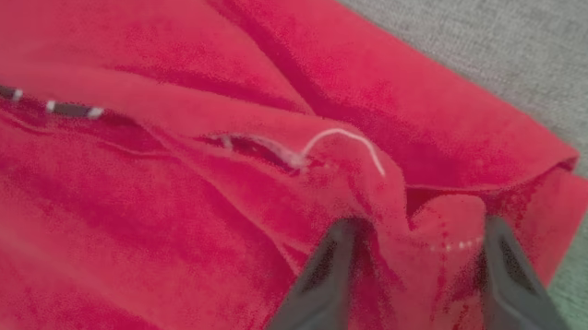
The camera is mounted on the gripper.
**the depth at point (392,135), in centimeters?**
About 12.5 cm.

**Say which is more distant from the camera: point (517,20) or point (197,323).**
Point (197,323).

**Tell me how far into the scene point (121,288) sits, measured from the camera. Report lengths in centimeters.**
About 15.1 cm.

